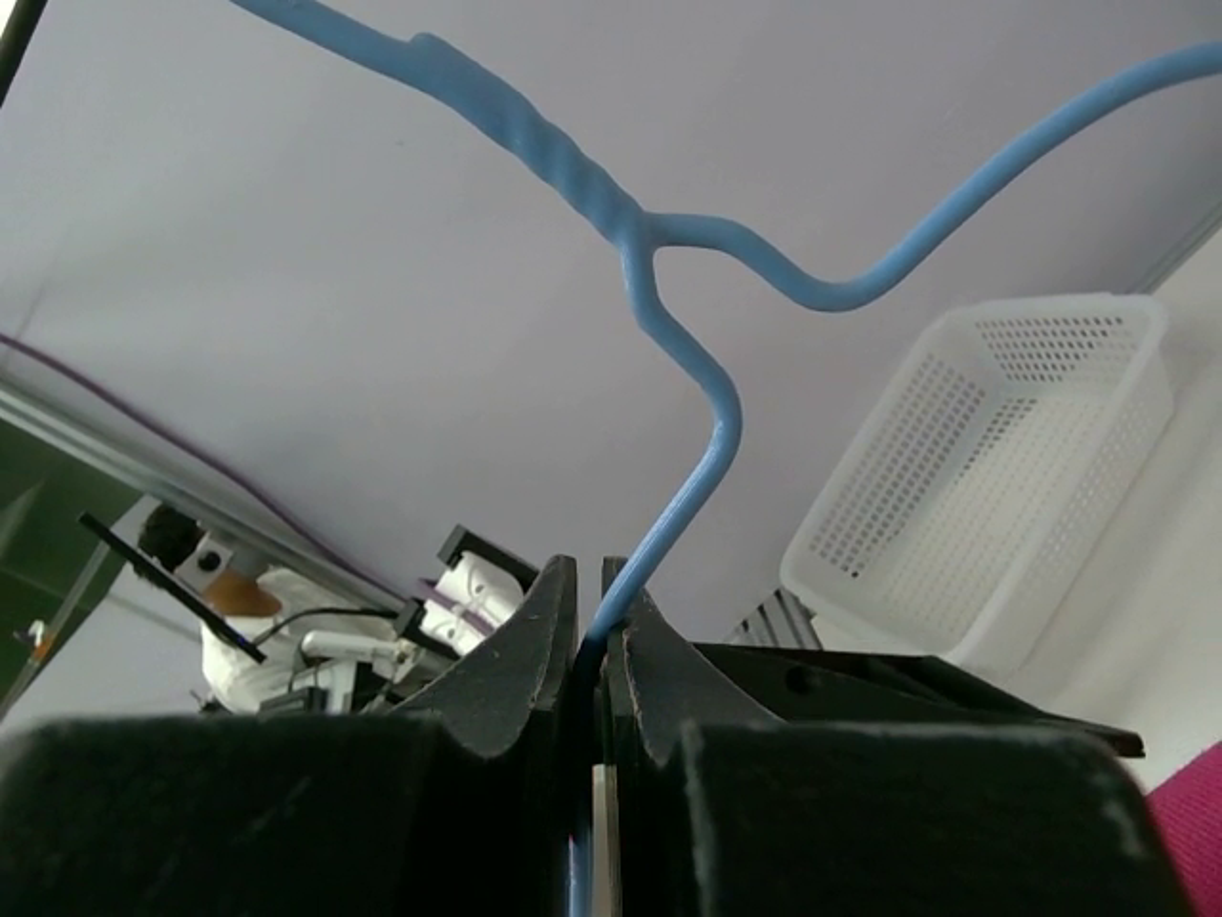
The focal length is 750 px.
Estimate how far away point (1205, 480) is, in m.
0.576
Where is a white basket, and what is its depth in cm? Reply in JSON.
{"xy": [961, 514], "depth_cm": 75.8}
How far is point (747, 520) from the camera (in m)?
0.895
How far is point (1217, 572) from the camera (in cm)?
53.3
